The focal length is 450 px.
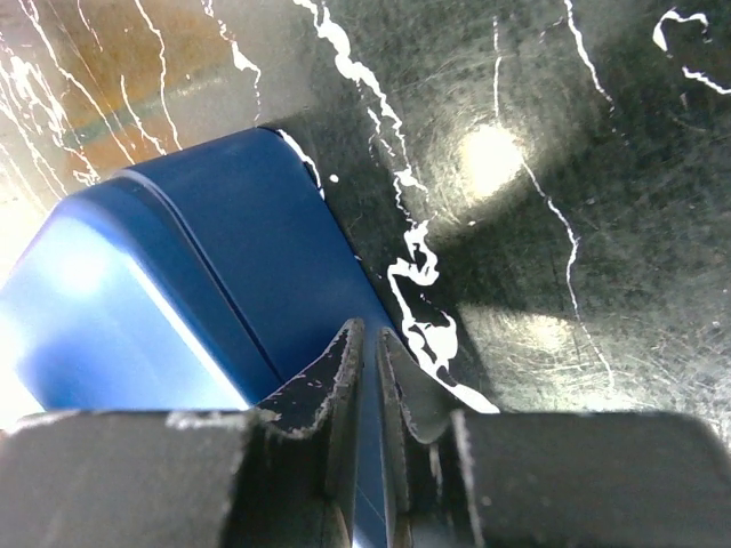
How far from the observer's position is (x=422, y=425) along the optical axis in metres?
0.071

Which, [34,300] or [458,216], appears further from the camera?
[34,300]

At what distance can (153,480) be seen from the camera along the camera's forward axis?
3.1cm

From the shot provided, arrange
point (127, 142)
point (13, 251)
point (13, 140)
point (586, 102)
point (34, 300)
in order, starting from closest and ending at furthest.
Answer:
point (586, 102)
point (34, 300)
point (127, 142)
point (13, 140)
point (13, 251)

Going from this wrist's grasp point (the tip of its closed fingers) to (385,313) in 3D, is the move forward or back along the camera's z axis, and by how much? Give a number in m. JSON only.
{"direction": "forward", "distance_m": 0.018}

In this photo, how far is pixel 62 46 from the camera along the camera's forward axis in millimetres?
204

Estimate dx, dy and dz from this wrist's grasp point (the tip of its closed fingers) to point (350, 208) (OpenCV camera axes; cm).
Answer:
(-0.5, -4.4, 0.6)

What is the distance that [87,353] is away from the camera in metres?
0.155

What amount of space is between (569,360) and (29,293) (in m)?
0.181

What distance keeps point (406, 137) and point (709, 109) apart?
72mm

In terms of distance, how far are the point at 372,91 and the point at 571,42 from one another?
0.054 meters

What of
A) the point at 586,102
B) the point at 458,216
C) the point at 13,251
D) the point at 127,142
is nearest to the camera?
the point at 586,102

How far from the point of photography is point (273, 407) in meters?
0.082

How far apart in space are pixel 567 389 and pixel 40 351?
0.198 meters

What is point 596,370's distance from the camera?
0.434 ft

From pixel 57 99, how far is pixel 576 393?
10.80 inches

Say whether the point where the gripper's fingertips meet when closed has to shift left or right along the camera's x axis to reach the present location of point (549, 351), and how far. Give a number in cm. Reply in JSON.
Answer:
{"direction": "right", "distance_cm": 5.7}

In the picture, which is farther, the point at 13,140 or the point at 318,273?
the point at 13,140

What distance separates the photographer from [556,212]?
117 mm

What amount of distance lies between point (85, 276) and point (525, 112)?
0.128 meters

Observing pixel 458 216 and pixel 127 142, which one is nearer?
pixel 458 216

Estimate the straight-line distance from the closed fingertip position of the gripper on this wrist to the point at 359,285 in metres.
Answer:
0.020

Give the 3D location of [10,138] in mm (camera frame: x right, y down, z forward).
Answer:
(-227, -89, 280)

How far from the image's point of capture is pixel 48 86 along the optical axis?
226mm

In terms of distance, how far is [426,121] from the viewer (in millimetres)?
125

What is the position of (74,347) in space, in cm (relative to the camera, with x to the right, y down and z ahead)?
(-10.5, 2.5, 15.8)

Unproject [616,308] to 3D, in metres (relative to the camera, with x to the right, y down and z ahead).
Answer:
(0.067, 0.008, 0.120)
